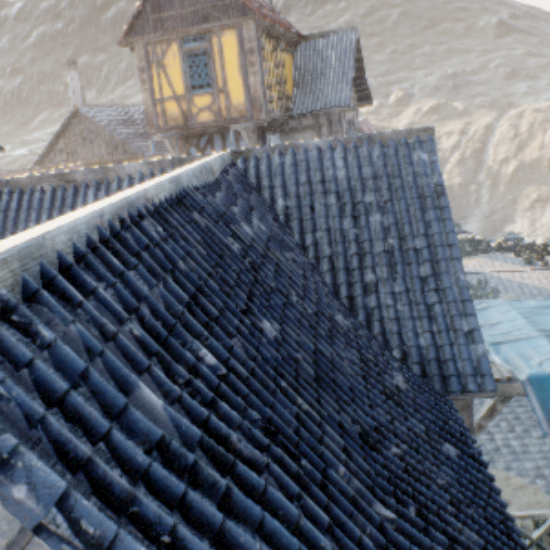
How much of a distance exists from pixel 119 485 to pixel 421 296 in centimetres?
625

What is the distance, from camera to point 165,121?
1875 cm

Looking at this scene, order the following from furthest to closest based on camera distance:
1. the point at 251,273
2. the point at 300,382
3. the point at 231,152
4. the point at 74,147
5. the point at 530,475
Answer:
the point at 74,147 > the point at 530,475 > the point at 231,152 > the point at 251,273 > the point at 300,382

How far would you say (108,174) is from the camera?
9.13m

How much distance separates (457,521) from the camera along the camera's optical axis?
4.31 m

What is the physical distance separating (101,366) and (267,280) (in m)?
3.09

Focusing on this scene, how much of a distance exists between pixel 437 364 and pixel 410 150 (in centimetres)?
323

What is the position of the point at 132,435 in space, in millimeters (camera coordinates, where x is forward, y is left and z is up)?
(2271, 553, -608)

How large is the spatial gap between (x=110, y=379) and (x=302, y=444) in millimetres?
1329

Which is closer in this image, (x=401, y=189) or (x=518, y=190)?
(x=401, y=189)

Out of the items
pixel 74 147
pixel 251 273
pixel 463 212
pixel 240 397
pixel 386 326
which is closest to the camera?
pixel 240 397

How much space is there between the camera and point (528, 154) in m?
65.5

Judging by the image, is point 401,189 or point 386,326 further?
point 401,189

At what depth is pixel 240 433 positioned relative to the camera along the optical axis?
2.89m

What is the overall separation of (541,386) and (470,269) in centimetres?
1666

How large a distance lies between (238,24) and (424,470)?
15862 mm

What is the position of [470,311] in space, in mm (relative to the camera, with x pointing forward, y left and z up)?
(7574, -2428, -424)

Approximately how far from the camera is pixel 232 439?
2.73 m

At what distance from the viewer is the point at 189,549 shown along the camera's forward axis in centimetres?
202

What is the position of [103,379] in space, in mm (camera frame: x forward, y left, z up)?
(2394, 708, -418)

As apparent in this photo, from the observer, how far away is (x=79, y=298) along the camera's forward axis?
256cm

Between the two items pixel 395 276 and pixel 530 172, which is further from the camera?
pixel 530 172

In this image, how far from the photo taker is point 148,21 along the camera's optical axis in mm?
18054
